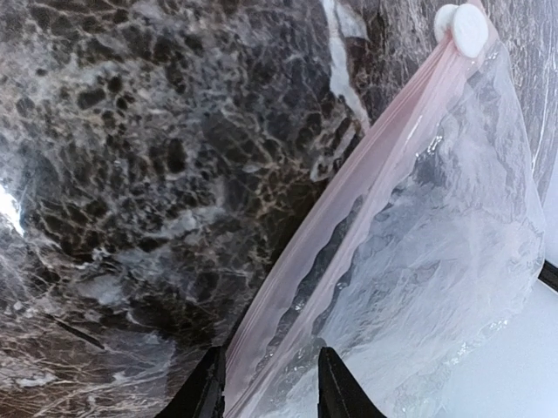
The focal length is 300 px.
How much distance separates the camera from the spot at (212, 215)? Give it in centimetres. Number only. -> 7.4
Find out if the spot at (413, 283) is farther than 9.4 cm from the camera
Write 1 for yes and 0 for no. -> 1
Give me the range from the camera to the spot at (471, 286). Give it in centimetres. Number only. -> 16.0
